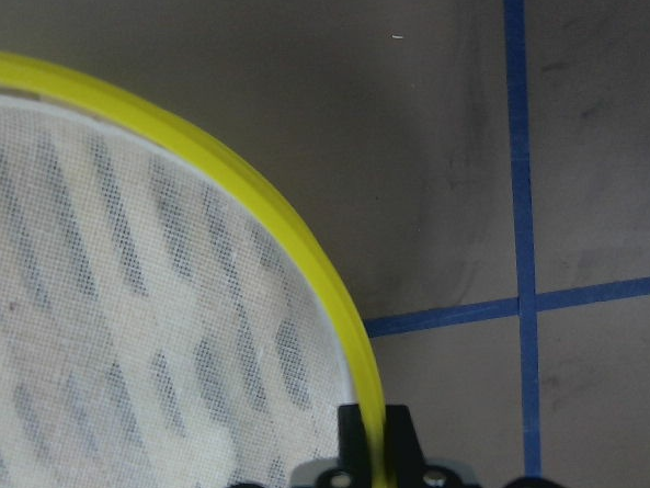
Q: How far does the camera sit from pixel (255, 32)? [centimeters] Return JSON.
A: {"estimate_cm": 22.9}
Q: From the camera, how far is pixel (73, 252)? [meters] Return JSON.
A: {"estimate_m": 0.165}
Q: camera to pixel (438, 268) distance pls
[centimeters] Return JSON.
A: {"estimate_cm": 25.8}
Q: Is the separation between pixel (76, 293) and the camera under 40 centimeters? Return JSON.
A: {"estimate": true}
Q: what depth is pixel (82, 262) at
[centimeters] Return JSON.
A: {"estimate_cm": 16.6}
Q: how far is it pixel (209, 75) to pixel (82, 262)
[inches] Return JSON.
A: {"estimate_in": 4.3}
